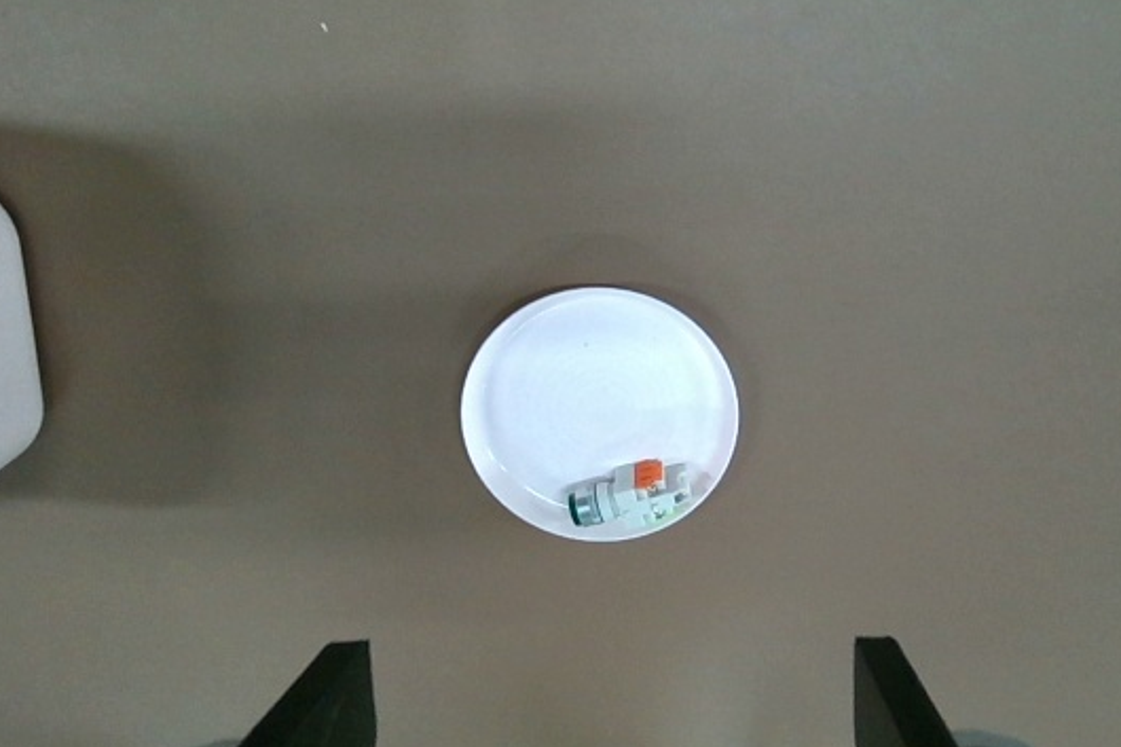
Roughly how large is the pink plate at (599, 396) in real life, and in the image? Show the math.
Real size ≈ 18.3 cm
Opposite edges: (504, 320), (693, 508)
Apparent size = sqrt((693 - 504)^2 + (508 - 320)^2) = 267 px
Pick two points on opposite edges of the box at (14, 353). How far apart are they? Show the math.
Real size ≈ 15.1 cm
Opposite edges: (14, 225), (14, 460)
Apparent size = 460 - 225 = 235 px
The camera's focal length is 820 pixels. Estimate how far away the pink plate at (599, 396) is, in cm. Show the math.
Distance = focal length * real size / apparent size = 820 * 18.3 / 267 = 56.2 cm
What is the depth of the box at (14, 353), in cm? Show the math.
Distance = focal length * real size / apparent size = 820 * 15.1 / 235 = 52.7 cm
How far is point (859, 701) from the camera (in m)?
0.14
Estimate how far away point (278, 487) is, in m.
0.58
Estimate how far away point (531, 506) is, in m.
0.57
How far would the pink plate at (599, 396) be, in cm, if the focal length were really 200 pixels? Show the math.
Distance = focal length * real size / apparent size = 200 * 18.3 / 267 = 13.7 cm
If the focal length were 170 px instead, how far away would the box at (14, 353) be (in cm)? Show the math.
Distance = focal length * real size / apparent size = 170 * 15.1 / 235 = 10.9 cm
